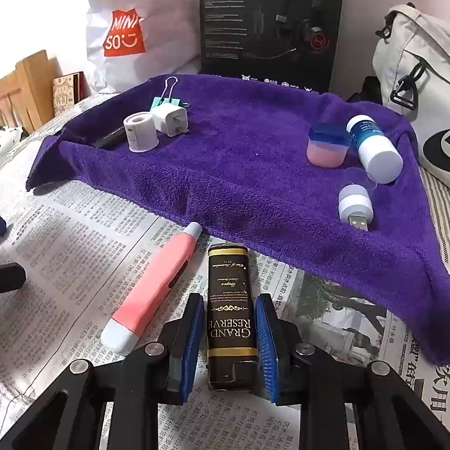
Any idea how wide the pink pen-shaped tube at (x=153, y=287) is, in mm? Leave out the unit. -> 17
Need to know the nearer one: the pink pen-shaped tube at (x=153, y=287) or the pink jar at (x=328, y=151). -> pink pen-shaped tube
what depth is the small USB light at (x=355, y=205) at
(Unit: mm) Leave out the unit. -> 141
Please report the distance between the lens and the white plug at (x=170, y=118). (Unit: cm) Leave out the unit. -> 21.8
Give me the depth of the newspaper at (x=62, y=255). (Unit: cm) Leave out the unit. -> 14.8
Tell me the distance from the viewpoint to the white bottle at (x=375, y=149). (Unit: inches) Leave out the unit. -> 6.7
